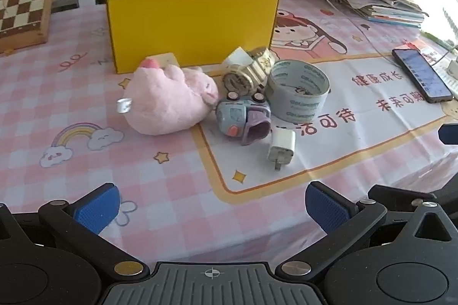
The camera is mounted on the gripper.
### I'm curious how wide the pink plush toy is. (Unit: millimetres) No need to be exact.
96 mm

